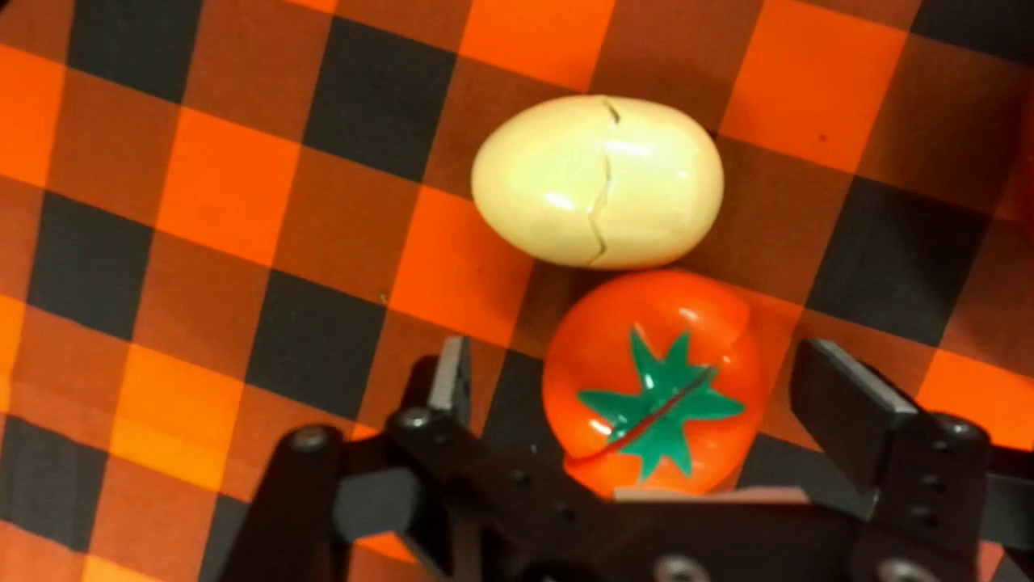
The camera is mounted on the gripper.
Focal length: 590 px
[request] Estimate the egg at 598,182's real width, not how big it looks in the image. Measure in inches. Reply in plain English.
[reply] Side to side, the width of the egg at 598,182 is about 1.6 in.
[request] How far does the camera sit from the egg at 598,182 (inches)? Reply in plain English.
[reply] Looking through the camera, the egg at 598,182 is about 5.5 in away.
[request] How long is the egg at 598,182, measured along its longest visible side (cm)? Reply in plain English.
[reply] In real life, the egg at 598,182 is about 6.3 cm long.
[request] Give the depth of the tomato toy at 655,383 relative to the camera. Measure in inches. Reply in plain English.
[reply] From where the picture was taken, the tomato toy at 655,383 is about 5.7 in away.
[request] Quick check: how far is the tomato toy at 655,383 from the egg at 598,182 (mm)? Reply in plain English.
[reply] A string stretched from the tomato toy at 655,383 to the egg at 598,182 would measure 50 mm.
